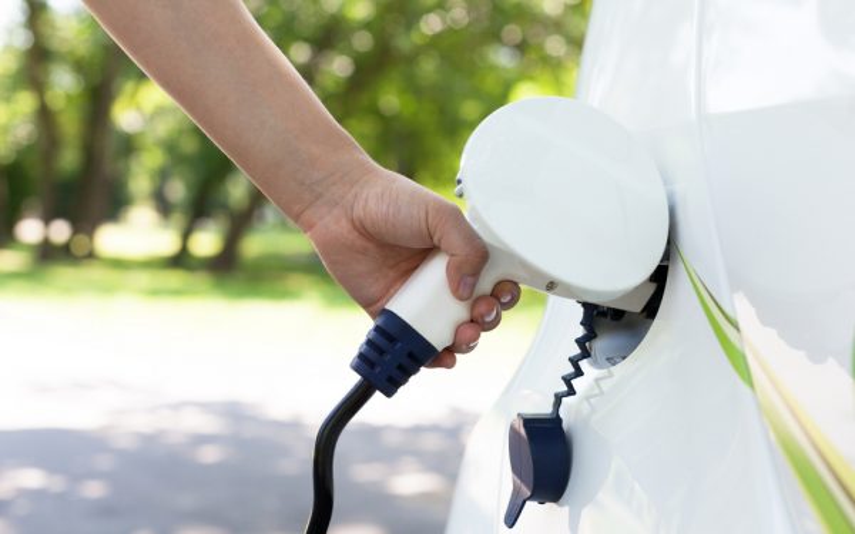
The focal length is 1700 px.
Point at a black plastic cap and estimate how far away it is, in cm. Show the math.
Location: (536, 462)
Endpoints: (512, 527), (546, 415)
Size in pixels = √((546 − 512)² + (527 − 415)²) = 117 px
Physical size ≈ 7.3 cm
Depth = focal length × physical size ÷ size in pixels = 1700 × 7.3 ÷ 117 = 106.1 cm
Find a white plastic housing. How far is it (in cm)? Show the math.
Location: (549, 214)
Endpoints: (398, 313), (643, 151)
Size in pixels = √((643 − 398)² + (313 − 151)²) = 294 px
Physical size ≈ 17.3 cm
Depth = focal length × physical size ÷ size in pixels = 1700 × 17.3 ÷ 294 = 100.0 cm
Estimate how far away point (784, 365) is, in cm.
87.3
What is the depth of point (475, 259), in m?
1.09
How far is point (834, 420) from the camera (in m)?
0.84
